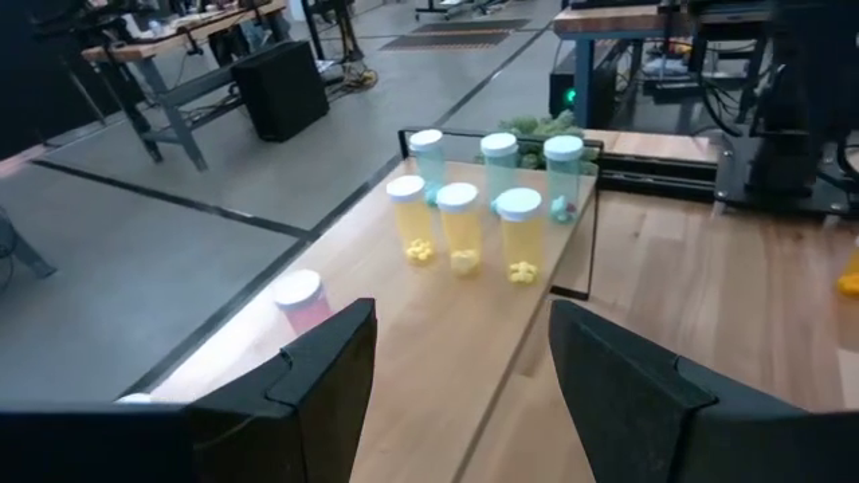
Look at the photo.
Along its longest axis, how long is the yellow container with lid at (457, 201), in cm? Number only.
6.5

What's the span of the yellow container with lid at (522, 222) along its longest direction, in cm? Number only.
6.5

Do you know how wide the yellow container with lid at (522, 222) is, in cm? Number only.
2.7

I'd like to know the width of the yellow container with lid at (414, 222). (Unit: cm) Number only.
2.5

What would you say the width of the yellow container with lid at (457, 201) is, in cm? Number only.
2.3

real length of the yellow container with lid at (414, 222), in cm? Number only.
6.7

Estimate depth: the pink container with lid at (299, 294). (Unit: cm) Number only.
22.5

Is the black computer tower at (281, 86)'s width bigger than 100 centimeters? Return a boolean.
false

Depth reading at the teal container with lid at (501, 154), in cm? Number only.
32.4

